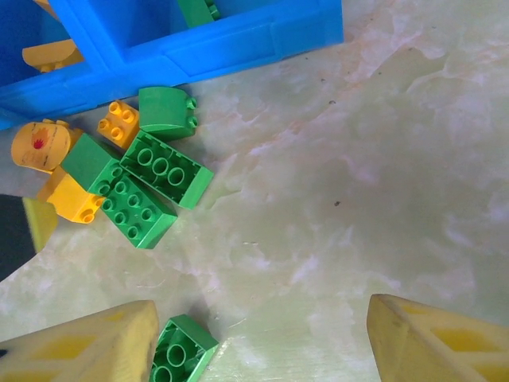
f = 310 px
### To keep clear of the orange block at 119,126, which way should the gripper head, right or left, from the camera's view? Answer in JSON.
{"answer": "right"}

### Would nudging the green lego at 180,179 a little to the left in the camera's view make the gap between the green lego at 180,179 and the gripper smaller or larger? Answer in JSON.
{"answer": "larger"}

